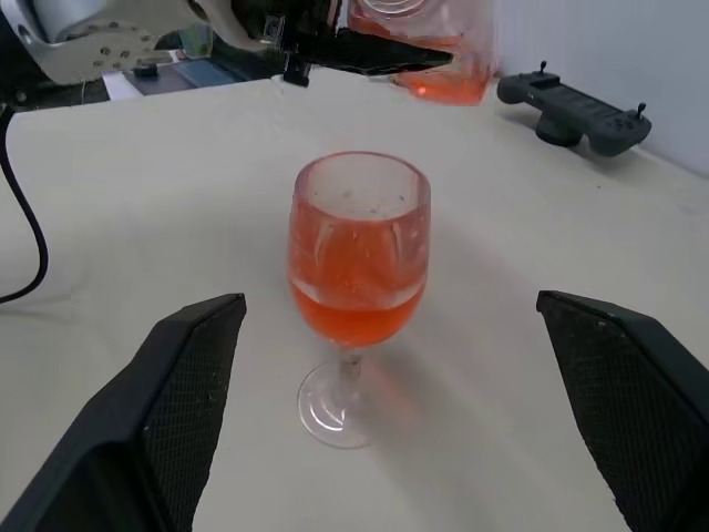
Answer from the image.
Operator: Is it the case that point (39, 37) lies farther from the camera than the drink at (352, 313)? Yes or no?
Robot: yes
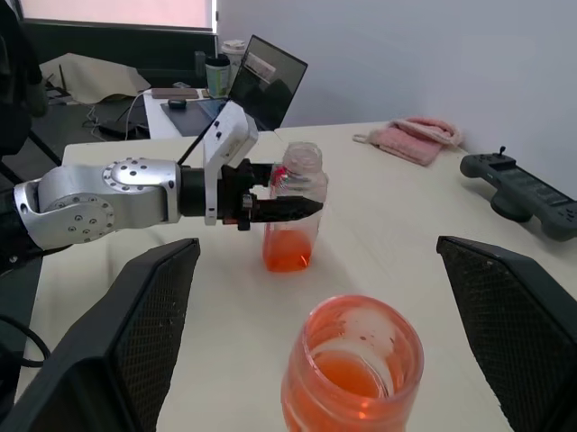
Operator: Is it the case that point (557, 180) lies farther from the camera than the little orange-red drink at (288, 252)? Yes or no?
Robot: yes
